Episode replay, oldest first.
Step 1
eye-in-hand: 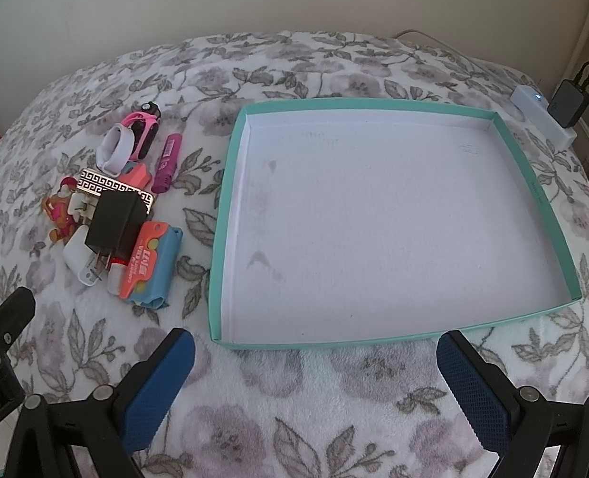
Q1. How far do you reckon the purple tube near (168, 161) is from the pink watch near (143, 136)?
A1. Around 49mm.

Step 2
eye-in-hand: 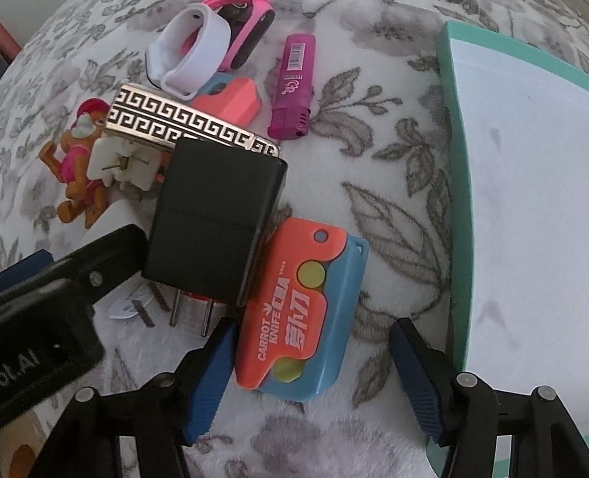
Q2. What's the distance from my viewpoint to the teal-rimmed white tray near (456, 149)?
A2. Around 114mm.

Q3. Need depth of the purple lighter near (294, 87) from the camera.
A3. Around 139mm.

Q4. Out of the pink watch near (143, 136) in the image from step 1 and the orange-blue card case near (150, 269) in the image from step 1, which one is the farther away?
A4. The pink watch.

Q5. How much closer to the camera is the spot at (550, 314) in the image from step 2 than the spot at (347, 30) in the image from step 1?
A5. 342mm.

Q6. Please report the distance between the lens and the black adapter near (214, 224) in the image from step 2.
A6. Around 90mm.

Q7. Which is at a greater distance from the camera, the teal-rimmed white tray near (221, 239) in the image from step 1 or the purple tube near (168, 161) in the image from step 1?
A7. The purple tube.

